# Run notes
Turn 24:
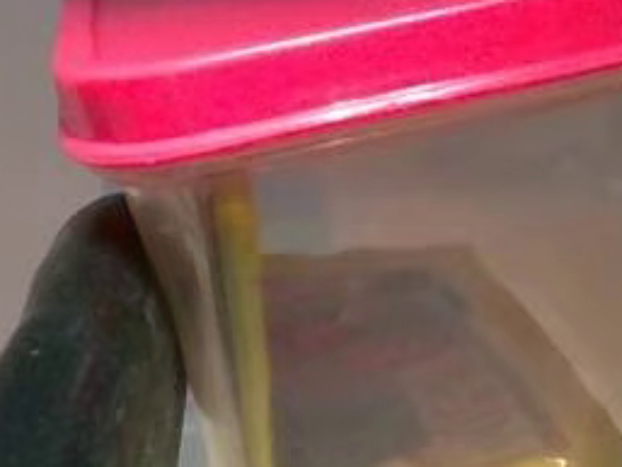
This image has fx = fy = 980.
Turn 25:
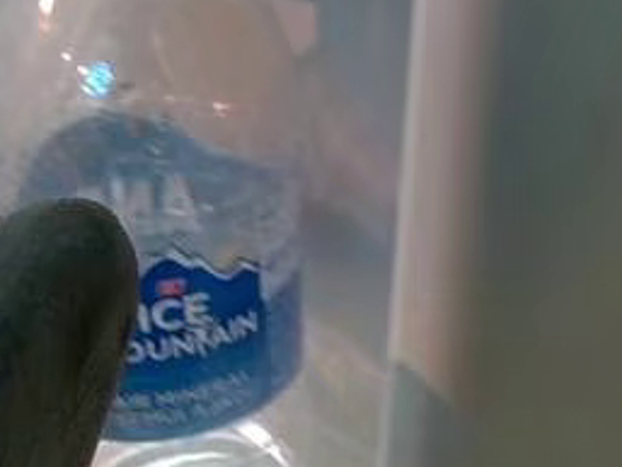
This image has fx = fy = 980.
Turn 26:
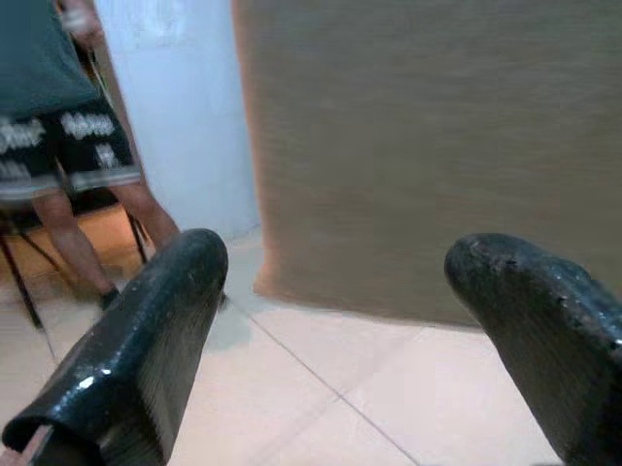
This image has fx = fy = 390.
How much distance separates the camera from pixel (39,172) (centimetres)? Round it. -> 106 cm
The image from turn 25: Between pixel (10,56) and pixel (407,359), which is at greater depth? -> Pixel (10,56)
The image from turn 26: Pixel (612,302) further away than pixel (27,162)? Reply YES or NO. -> NO
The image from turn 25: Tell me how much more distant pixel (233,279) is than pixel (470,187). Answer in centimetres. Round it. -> 7 cm
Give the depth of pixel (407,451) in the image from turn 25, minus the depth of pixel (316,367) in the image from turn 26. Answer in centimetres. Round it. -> -91 cm
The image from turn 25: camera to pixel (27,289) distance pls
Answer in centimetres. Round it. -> 8 cm
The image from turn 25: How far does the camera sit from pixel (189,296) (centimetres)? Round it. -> 17 cm
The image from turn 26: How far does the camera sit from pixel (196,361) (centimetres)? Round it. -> 9 cm
